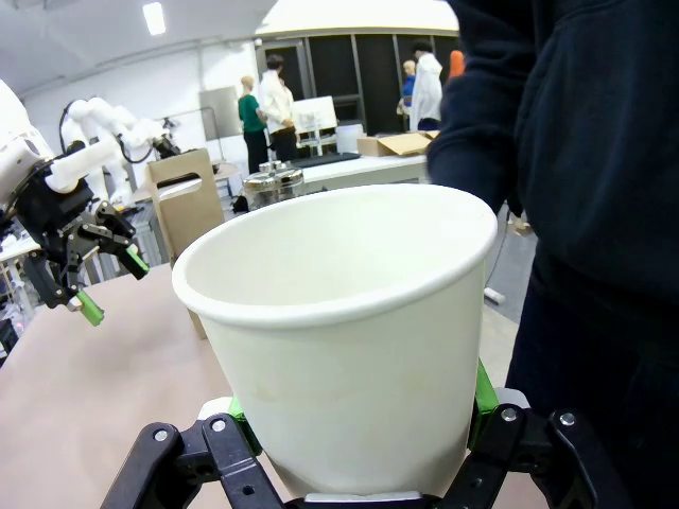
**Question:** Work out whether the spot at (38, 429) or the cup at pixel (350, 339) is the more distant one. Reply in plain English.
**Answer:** Seen from the camera, of the spot at (38, 429) and the cup at pixel (350, 339) the further one is the spot at (38, 429).

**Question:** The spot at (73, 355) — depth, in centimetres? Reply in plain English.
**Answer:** The spot at (73, 355) is at a depth of 45.7 centimetres.

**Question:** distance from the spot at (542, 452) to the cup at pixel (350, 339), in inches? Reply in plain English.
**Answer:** As the crow flies, the spot at (542, 452) to the cup at pixel (350, 339) is 2.7 inches.

